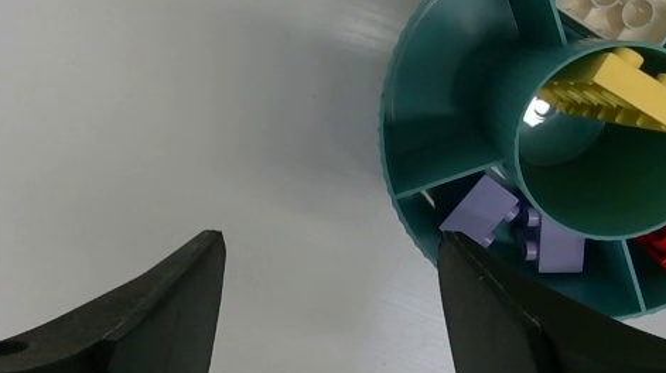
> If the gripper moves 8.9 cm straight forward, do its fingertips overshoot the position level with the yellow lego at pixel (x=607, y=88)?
Yes
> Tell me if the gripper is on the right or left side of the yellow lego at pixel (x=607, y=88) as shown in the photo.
Left
